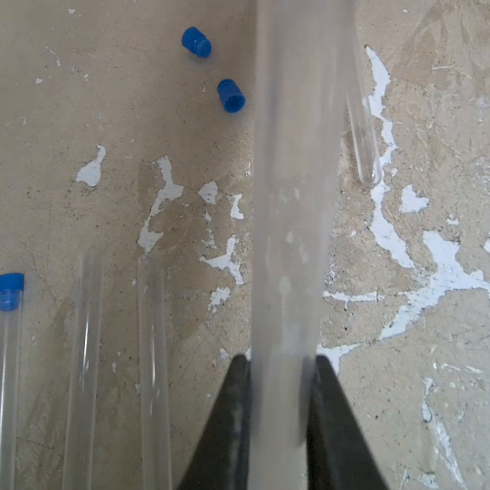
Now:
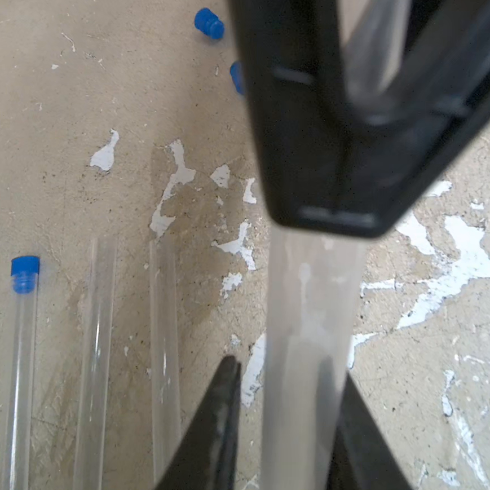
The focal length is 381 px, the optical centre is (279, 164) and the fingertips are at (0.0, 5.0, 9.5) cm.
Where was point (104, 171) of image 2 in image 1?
[90, 187]
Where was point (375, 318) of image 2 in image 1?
[359, 330]
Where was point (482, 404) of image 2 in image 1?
[459, 409]
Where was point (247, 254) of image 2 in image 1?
[235, 268]
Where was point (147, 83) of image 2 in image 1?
[134, 99]
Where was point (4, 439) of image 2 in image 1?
out of view
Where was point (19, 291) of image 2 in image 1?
[3, 308]
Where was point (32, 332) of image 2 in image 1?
[17, 350]
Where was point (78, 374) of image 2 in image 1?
[65, 392]
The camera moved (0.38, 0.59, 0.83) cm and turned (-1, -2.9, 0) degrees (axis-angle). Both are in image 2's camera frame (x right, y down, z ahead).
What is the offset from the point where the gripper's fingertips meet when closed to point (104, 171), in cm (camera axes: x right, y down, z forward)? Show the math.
Same point in image 1: (90, 187)
Lens distortion: small
With the camera's turn undone = (90, 187) rotated by (1, 2.9, 0) degrees = (114, 180)
Disparity in x = 114 - 104 = 10 px
Pixels from centre = 114 - 279 = -165 px
Depth = (focal length × move right - pixels from centre × move ahead) / disparity = (381 × 0.38 - (-165) × 0.83) / 10 = (144.78 - (-136.95)) / 10 = 281.73 / 10 = 28.2 cm
Right of the camera = (x - centre x) × depth / focal length = (104 - 279) × 28.2 / 381 = -13.0 cm
Down from the camera = (y - centre y) × depth / focal length = (171 - 164) × 28.2 / 381 = 0.5 cm
From the fingertips = (right, down, depth) - fingertips = (-13.0, 0.5, 28.2) - (0.0, 5.0, 9.5) = (-13.0, -4.5, 18.7) cm
Between the fingers? no
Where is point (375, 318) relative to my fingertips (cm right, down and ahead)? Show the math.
Same point in image 1: (359, 330)
Lens distortion: small
With the camera's turn undone = (359, 330) rotated by (1, 2.9, 0) degrees = (379, 324)
Disparity in y = 324 - 318 = 6 px, too small to triangulate
Depth by eye ≈ 19.5 cm
Right of the camera ≈ 5.0 cm
Down from the camera ≈ 7.4 cm
From the fingertips = (right, down, depth) - fingertips = (5.0, 7.4, 19.5) - (0.0, 5.0, 9.5) = (5.0, 2.4, 10.0) cm
Between the fingers? no
